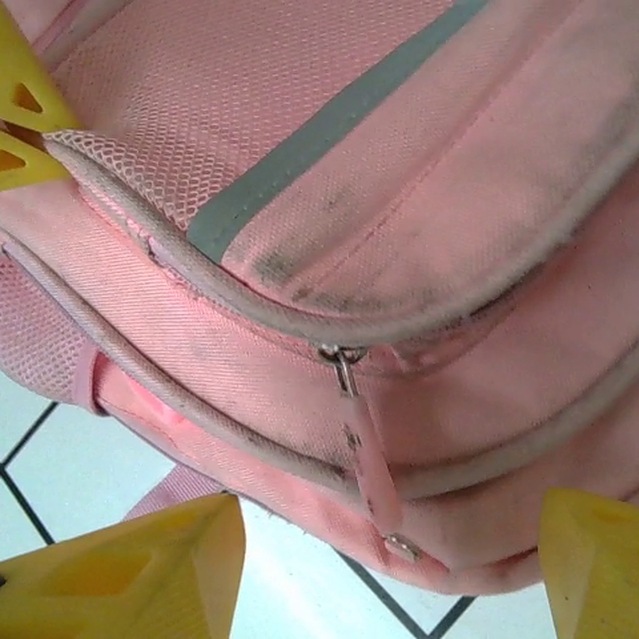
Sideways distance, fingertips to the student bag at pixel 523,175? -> Right 26 mm
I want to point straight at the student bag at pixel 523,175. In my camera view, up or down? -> Up
